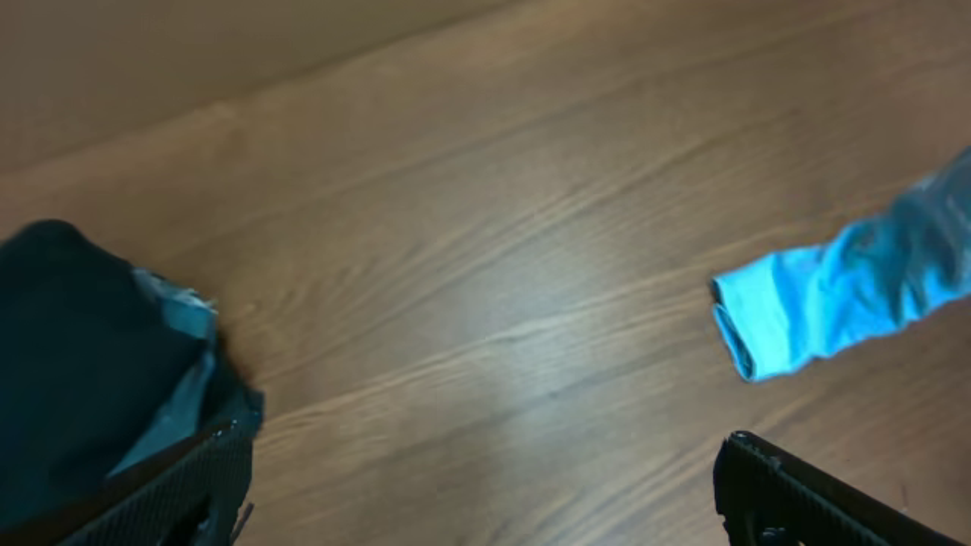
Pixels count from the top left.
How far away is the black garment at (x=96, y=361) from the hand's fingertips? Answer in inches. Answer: 13.3 in
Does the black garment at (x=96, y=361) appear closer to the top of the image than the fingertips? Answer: yes
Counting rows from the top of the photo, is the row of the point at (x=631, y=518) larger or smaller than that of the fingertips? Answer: larger
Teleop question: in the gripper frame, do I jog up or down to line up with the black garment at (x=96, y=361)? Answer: down
